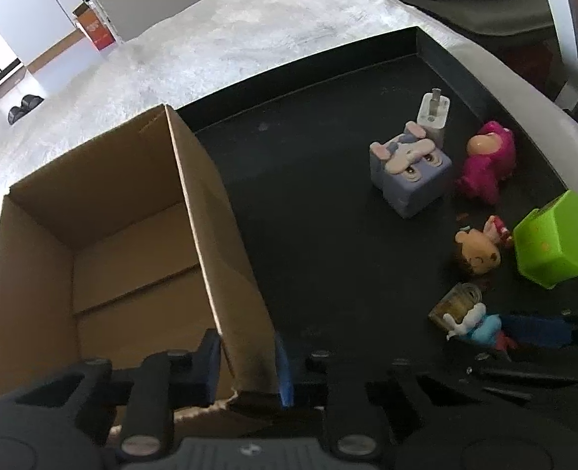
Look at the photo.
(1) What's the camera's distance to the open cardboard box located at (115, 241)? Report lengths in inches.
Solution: The depth is 11.2 inches.
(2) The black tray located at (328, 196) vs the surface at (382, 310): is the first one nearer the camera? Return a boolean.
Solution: false
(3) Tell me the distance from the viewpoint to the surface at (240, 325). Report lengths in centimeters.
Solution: About 15.2 centimeters from the camera.
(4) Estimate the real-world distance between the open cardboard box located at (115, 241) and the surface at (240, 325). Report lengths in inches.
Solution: That's roughly 7.3 inches.
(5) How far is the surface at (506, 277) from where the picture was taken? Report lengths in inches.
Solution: The depth is 8.3 inches.
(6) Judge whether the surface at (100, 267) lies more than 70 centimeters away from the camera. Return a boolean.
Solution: false
